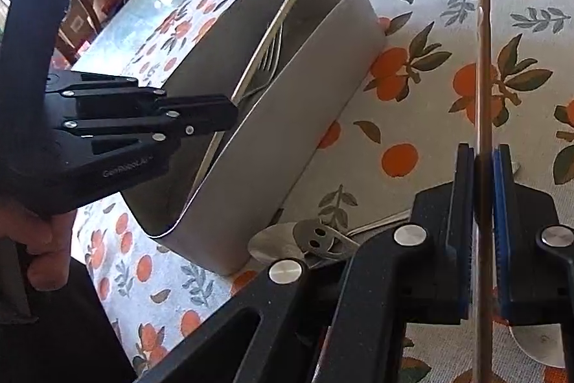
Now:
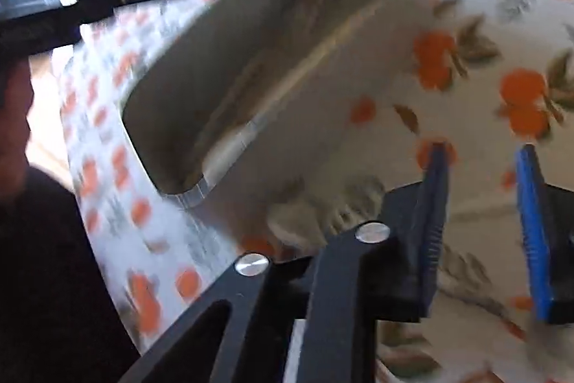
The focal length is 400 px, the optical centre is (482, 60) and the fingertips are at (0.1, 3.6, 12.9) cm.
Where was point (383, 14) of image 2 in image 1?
[329, 36]
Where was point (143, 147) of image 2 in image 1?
[136, 205]
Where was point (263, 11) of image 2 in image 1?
[234, 69]
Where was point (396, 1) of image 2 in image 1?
[340, 23]
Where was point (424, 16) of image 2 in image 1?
[375, 37]
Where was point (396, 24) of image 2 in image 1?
[348, 49]
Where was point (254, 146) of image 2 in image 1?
[225, 173]
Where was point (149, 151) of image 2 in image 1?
[142, 209]
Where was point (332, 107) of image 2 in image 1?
[300, 137]
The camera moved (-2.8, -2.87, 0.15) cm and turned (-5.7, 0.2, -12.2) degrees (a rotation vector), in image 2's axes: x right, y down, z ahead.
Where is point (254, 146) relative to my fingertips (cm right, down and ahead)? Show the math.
Same point in image 1: (225, 173)
Lens distortion: large, but it mostly cancels out here
Corrected for the turn = (225, 173) rotated by (5.7, -0.2, 12.2) degrees = (213, 76)
Shift in y = 76 − 146 = -70 px
Pixels from centre = 76 − 60 = 16 px
Depth = (focal length × move down − pixels from centre × move ahead) ÷ shift = (400 × (-2.87) − 16 × 0.15) ÷ (-70) = (-1148 − 2.4) ÷ (-70) = -1150.4 ÷ (-70) = 16.4 cm
Right of the camera ≈ -10.7 cm
Down from the camera ≈ 4.1 cm
Offset = (right, down, depth) − fingertips = (-10.7, 4.1, 16.4) − (0.1, 3.6, 12.9) = (-10.8, 0.5, 3.5) cm
Between the fingers? no
